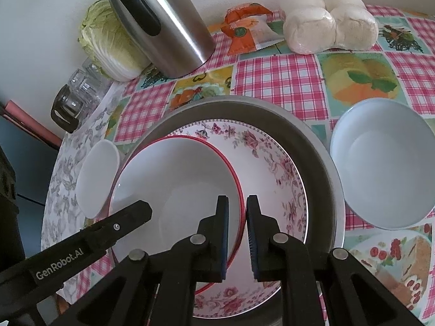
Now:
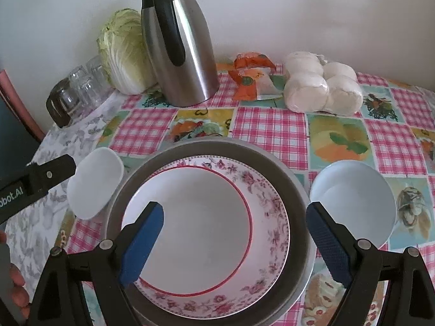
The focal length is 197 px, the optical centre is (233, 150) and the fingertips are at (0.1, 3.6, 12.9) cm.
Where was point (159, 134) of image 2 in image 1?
[158, 112]
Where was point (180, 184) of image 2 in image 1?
[164, 161]
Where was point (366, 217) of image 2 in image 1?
[409, 170]
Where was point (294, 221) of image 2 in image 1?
[312, 189]
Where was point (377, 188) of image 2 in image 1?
[416, 130]
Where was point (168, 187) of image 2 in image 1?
[151, 167]
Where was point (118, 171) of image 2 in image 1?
[115, 160]
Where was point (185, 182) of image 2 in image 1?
[169, 158]
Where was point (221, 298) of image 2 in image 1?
[232, 291]
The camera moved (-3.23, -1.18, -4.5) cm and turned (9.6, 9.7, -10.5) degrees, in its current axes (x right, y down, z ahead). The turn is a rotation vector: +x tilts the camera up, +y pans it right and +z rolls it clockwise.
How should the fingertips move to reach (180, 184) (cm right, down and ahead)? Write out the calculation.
In image 1: (164, 161)
Lens distortion: small
Corrected for the turn = (164, 161) rotated by (-9.6, -9.7, 10.5) degrees = (118, 179)
Shift in x = 118 - 180 = -62 px
Pixels from centre = 118 - 233 = -115 px
Depth = (focal length · move right - pixels from centre · move ahead) / shift = (197 · (-3.23) - (-115) · (-4.5)) / (-62) = (-636.31 - 517.5) / (-62) = -1153.81 / (-62) = 18.6 cm
Right of the camera ≈ -5.1 cm
Down from the camera ≈ 3.3 cm
From the fingertips = (right, down, depth) - fingertips = (-5.1, 3.3, 18.6) - (0.1, 3.6, 12.9) = (-5.2, -0.3, 5.7) cm
Between the fingers? no
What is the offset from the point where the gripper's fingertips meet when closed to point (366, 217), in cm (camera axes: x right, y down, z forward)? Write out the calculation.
In image 1: (409, 170)
Lens distortion: too large to triangulate
Estimated depth ≈ 18.7 cm
Right of the camera ≈ 16.0 cm
Down from the camera ≈ 8.0 cm
From the fingertips = (right, down, depth) - fingertips = (16.0, 8.0, 18.7) - (0.1, 3.6, 12.9) = (15.9, 4.4, 5.8) cm
Between the fingers? no
